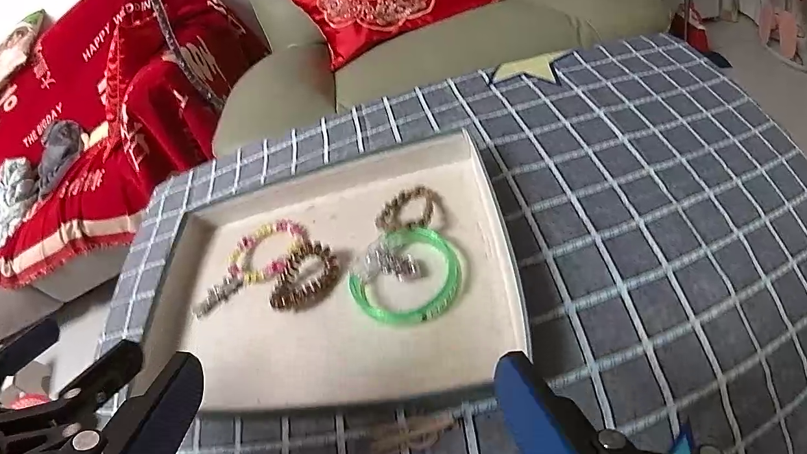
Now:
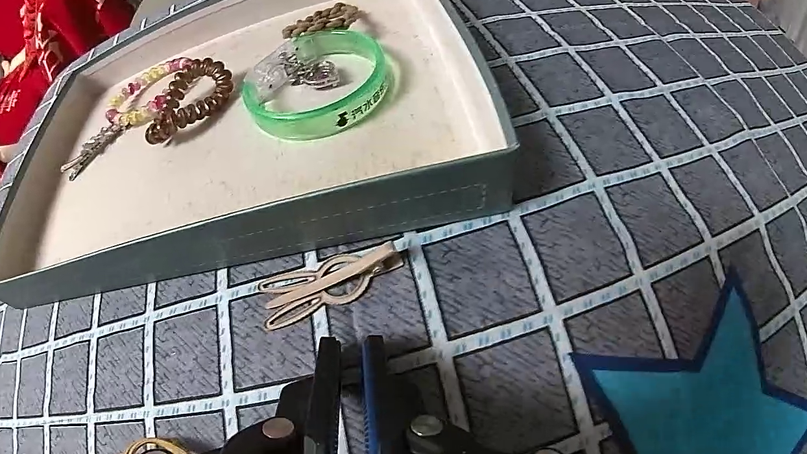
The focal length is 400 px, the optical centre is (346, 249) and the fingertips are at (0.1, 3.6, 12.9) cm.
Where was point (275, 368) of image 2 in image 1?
out of view
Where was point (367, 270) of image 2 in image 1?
[437, 430]
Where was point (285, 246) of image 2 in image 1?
[384, 409]
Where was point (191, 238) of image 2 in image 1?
[325, 409]
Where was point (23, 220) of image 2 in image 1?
[158, 347]
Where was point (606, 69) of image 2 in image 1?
[622, 257]
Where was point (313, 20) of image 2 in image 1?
[398, 205]
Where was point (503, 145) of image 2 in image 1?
[526, 352]
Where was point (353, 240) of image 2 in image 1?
[429, 406]
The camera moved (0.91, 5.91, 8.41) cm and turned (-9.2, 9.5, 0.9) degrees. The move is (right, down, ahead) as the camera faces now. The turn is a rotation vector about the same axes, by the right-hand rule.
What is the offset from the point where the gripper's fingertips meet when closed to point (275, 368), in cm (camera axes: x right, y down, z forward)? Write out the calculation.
Match in image 1: out of view, so can't triangulate
Estimated depth ≈ 13.6 cm
Right of the camera ≈ -2.5 cm
Down from the camera ≈ 4.2 cm
From the fingertips = (right, down, depth) − fingertips = (-2.5, 4.2, 13.6) − (0.1, 3.6, 12.9) = (-2.6, 0.6, 0.7) cm
Would closing now pinch that exact spot? maybe
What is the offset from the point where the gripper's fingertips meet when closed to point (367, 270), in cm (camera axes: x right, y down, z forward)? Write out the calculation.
Match in image 1: (437, 430)
Lens distortion: too large to triangulate
Estimated depth ≈ 14.3 cm
Right of the camera = (x − centre x) × depth ÷ focal length = (367 − 346) × 14.3 ÷ 400 = 0.8 cm
Down from the camera = (y − centre y) × depth ÷ focal length = (270 − 249) × 14.3 ÷ 400 = 0.8 cm
From the fingertips = (right, down, depth) − fingertips = (0.8, 0.8, 14.3) − (0.1, 3.6, 12.9) = (0.7, -2.8, 1.4) cm
Would closing now pinch that exact spot? no
